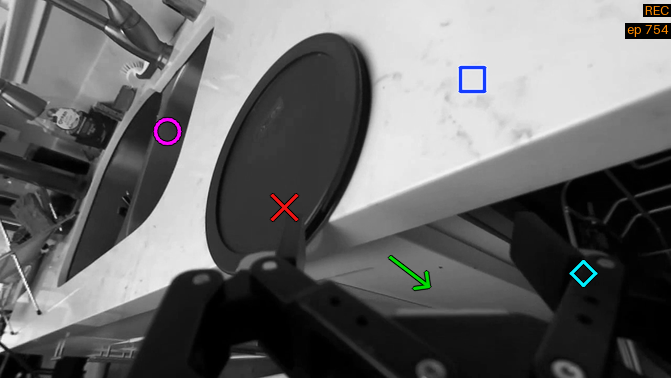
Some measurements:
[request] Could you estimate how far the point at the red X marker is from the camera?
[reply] Looking through the camera, the point at the red X marker is about 24.5 cm away.
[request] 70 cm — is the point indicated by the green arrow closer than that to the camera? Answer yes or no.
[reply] Yes.
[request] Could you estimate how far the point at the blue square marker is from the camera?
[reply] The estimated depth of the point at the blue square marker from the camera is 17.2 cm.
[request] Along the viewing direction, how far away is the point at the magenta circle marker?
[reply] The range from the camera to the point at the magenta circle marker is 66.0 cm.
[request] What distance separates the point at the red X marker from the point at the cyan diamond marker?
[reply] The vector from the point at the red X marker to the point at the cyan diamond marker has a length of 17.1 cm.
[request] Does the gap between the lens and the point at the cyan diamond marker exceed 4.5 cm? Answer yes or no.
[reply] Yes.
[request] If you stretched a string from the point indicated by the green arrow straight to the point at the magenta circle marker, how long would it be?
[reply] Taking depth into account, the point indicated by the green arrow and the point at the magenta circle marker are 50.4 cm apart.
